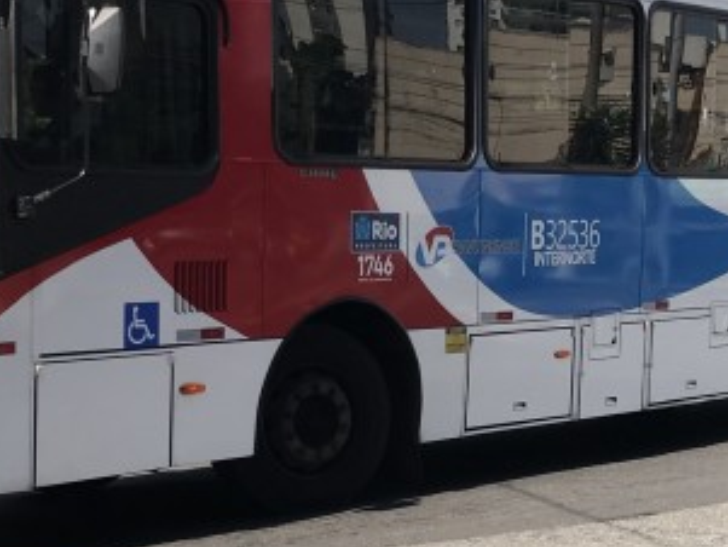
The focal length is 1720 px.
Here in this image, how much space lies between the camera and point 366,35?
371 inches

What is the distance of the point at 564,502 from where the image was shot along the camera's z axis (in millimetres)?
9831

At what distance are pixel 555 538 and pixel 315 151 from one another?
2.38 meters

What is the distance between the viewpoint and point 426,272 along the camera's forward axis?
9769mm

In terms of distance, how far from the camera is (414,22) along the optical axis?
9.72 metres

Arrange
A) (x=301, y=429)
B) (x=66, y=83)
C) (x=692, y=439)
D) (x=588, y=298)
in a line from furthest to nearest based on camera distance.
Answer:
1. (x=692, y=439)
2. (x=588, y=298)
3. (x=301, y=429)
4. (x=66, y=83)

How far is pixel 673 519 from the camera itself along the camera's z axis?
9224 mm

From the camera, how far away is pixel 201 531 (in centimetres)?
891

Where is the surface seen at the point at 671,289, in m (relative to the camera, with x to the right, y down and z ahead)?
(2.06, 0.11, 11.58)

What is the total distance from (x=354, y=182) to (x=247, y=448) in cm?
161

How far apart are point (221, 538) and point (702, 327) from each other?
14.9 feet

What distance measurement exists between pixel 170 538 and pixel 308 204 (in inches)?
74.2

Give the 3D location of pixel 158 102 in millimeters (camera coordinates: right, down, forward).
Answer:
(-1000, -829, 8342)

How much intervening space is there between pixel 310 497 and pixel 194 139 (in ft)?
6.85

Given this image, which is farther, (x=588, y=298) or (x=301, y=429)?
(x=588, y=298)

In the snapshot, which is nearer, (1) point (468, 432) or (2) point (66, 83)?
(2) point (66, 83)

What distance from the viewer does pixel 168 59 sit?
8.39 metres

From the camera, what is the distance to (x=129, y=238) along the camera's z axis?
8108 millimetres

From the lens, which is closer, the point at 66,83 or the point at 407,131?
the point at 66,83

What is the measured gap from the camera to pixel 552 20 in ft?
35.0

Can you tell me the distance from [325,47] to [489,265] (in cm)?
181

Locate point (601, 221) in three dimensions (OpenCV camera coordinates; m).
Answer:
(1.51, -0.33, 11.02)

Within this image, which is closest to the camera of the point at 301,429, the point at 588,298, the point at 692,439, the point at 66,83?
the point at 66,83
